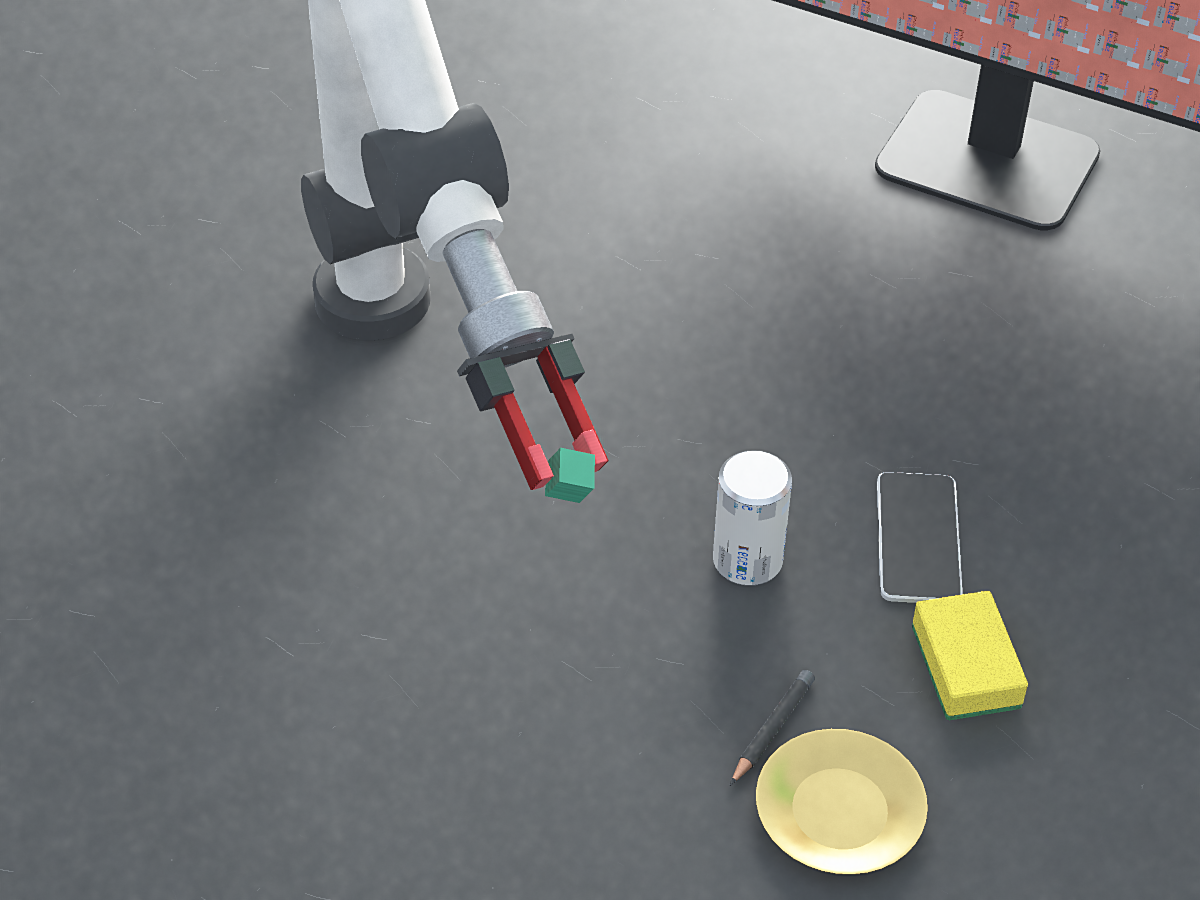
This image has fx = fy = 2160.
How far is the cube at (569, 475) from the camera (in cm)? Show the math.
Physical size: about 4.2 cm
Edges: (568, 500), (572, 450)
Apparent size = sqrt((572 - 568)^2 + (500 - 450)^2) = 50 px
Depth = focal length * physical size / apparent size = 2160 * 4.2 / 50 = 181.4 cm
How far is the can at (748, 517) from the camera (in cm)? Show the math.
Physical size: about 6.3 cm
Edges: (716, 514), (786, 522)
Apparent size = sqrt((786 - 716)^2 + (522 - 514)^2) = 70 px
Depth = focal length * physical size / apparent size = 2160 * 6.3 / 70 = 194.4 cm
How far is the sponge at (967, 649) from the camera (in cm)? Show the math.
Physical size: about 11.3 cm
Edges: (948, 597), (991, 713)
Apparent size = sqrt((991 - 948)^2 + (713 - 597)^2) = 124 px
Depth = focal length * physical size / apparent size = 2160 * 11.3 / 124 = 196.8 cm
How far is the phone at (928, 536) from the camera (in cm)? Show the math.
Physical size: about 7.5 cm
Edges: (879, 538), (958, 535)
Apparent size = sqrt((958 - 879)^2 + (538 - 535)^2) = 79 px
Depth = focal length * physical size / apparent size = 2160 * 7.5 / 79 = 205.1 cm
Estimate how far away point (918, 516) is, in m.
2.06
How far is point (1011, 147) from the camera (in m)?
2.41
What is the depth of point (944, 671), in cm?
190.6
